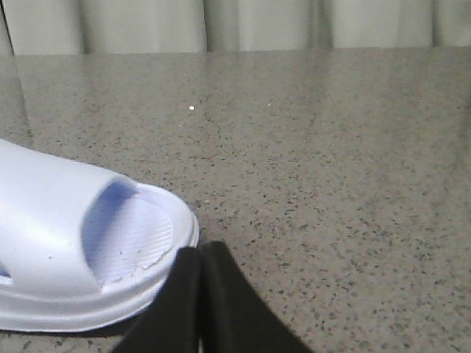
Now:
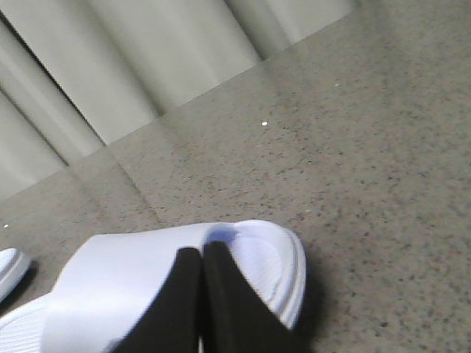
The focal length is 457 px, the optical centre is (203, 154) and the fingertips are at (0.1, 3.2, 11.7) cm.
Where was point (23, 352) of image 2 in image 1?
out of view
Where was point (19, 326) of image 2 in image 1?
out of view
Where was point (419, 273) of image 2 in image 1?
[288, 291]
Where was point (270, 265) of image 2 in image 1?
[159, 234]
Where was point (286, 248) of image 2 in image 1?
[184, 225]
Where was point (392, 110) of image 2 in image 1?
[310, 148]
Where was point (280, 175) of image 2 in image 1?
[191, 160]
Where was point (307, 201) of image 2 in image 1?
[209, 193]
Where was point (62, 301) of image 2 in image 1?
out of view
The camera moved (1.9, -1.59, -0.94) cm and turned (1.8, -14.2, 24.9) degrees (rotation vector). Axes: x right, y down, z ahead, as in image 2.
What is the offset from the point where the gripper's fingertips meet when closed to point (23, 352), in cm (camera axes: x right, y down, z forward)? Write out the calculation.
Same point in image 1: out of view, so can't triangulate
Depth by eye ≈ 29.3 cm
Right of the camera ≈ -11.3 cm
Down from the camera ≈ 12.6 cm
From the fingertips = (right, down, depth) - fingertips = (-11.3, 12.6, 29.3) - (0.1, 3.2, 11.7) = (-11.4, 9.4, 17.6) cm
Would closing now pinch that exact spot? no
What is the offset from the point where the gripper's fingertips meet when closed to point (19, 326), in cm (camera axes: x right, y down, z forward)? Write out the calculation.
Same point in image 1: out of view, so can't triangulate
Depth by eye ≈ 31.6 cm
Right of the camera ≈ -12.6 cm
Down from the camera ≈ 11.8 cm
From the fingertips = (right, down, depth) - fingertips = (-12.6, 11.8, 31.6) - (0.1, 3.2, 11.7) = (-12.7, 8.6, 19.9) cm
Would closing now pinch that exact spot? no
